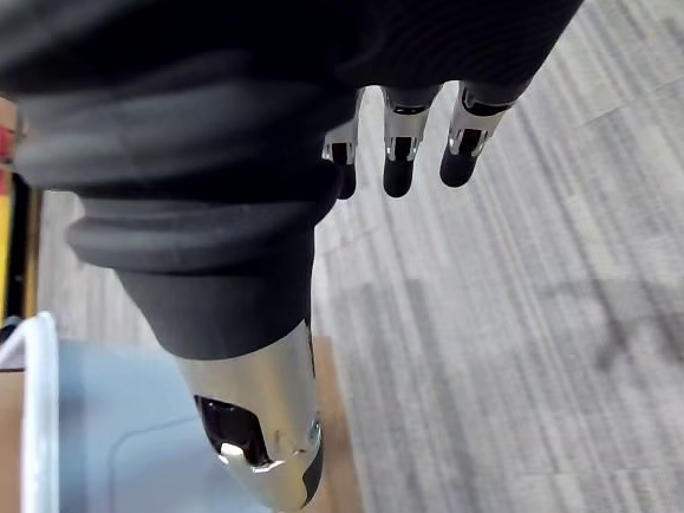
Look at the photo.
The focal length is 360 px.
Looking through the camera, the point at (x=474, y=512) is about 532 mm away.
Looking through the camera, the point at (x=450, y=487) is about 559 mm away.
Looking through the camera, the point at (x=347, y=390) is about 706 mm away.
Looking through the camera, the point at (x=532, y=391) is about 517 mm away.
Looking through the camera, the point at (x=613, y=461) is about 445 mm away.
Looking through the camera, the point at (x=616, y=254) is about 487 mm away.
